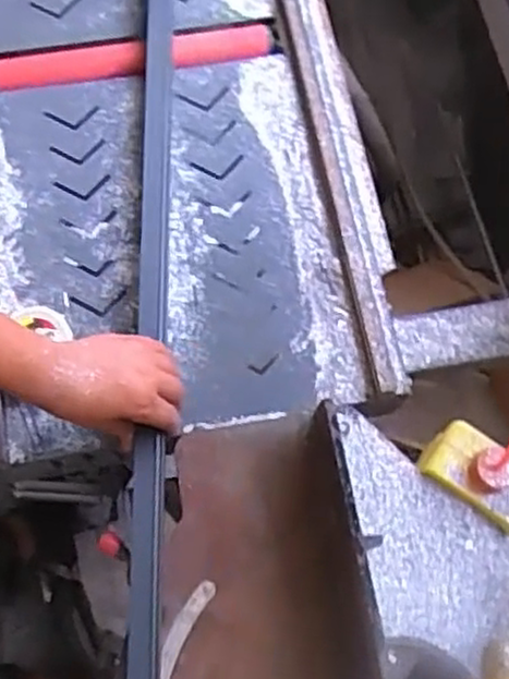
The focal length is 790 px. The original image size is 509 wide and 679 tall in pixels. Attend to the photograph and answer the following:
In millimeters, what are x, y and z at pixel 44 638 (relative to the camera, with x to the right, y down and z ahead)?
(-349, 497, 1288)

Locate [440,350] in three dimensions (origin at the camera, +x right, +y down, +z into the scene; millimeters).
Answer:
(189, 12, 796)

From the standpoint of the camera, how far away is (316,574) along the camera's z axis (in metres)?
0.676

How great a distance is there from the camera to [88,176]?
0.820 meters

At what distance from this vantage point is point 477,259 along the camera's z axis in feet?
5.211

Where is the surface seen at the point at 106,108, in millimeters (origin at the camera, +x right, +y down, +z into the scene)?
(-157, -243, 847)

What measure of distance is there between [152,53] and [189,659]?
630 millimetres

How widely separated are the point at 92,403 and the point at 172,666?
9.24 inches

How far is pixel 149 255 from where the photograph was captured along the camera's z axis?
78.5 cm

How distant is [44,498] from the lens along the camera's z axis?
134.6 cm

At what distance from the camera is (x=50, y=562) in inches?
50.69

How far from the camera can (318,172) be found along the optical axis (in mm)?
821

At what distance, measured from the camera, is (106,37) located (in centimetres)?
88.2

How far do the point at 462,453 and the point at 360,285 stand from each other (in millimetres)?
189

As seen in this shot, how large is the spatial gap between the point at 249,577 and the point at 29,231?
0.402 metres

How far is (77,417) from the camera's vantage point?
64.5 cm

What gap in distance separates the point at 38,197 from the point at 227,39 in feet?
0.905
